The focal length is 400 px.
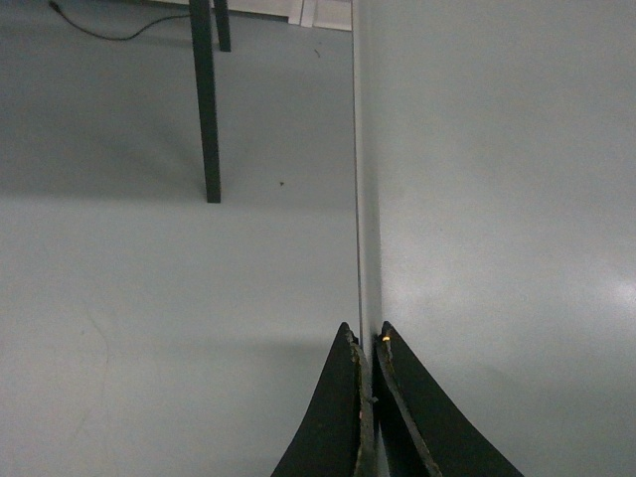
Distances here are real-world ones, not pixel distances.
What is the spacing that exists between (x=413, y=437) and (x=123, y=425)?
3.057ft

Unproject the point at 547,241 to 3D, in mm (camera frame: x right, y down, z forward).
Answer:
(67, -2, 122)

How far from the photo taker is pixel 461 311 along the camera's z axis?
11.1 centimetres

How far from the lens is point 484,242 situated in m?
0.118

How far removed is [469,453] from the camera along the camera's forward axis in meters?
0.063

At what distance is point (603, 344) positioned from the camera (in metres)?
0.113

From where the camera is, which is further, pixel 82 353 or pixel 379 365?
pixel 82 353

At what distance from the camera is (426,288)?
0.112 m

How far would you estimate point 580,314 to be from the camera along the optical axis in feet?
0.377

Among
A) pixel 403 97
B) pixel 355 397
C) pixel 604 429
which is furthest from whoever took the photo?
pixel 403 97

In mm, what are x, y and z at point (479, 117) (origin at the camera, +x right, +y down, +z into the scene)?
(51, -43, 133)

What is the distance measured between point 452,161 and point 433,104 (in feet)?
0.069

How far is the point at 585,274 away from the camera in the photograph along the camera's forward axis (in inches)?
4.69

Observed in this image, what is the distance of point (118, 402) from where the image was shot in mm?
839

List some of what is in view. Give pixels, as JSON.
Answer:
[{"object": "dark checkout leg", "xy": [205, 98]}, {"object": "grey floor", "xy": [149, 279]}]

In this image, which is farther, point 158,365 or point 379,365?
point 158,365

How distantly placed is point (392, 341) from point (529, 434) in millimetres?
53

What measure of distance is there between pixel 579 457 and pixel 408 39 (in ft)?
0.447
